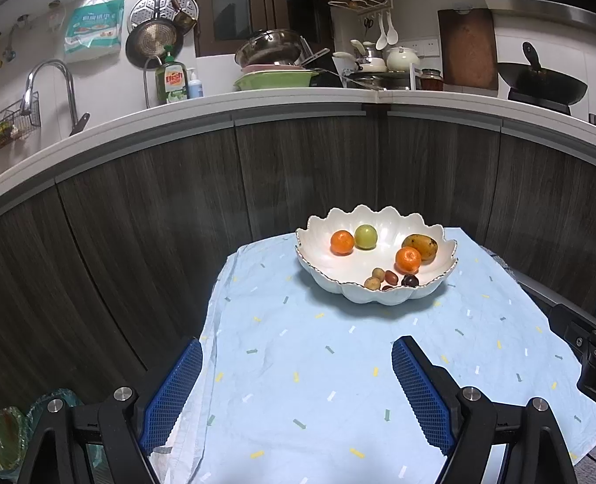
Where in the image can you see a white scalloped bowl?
(326, 274)

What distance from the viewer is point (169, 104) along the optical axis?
41.8cm

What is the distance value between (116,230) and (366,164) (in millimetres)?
682

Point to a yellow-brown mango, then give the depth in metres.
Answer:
(421, 247), 0.437 metres

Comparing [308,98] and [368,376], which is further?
[308,98]

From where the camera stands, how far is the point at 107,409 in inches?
2.10

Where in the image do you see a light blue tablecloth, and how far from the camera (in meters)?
[322,384], 0.277 meters

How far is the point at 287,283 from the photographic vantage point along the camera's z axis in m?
0.455

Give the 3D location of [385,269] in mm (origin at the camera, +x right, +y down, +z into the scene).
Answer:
(155, 47, 460)

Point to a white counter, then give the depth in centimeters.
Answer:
(300, 99), 56.0 centimeters

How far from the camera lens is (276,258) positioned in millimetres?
530

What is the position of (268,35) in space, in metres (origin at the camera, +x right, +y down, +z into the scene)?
(-0.103, -0.752, 0.762)

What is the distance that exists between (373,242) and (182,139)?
43.2 cm

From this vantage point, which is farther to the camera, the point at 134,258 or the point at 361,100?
the point at 361,100

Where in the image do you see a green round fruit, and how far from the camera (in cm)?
[365, 236], 51.1 cm

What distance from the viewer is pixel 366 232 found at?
0.511m

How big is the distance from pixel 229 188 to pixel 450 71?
1058mm

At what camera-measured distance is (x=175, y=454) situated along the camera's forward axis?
0.189 m

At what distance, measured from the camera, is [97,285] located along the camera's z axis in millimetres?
462

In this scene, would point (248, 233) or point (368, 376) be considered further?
point (248, 233)

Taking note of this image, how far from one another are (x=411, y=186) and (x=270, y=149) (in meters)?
0.405

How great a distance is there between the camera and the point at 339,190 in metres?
0.749

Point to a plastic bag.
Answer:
[6, 437]
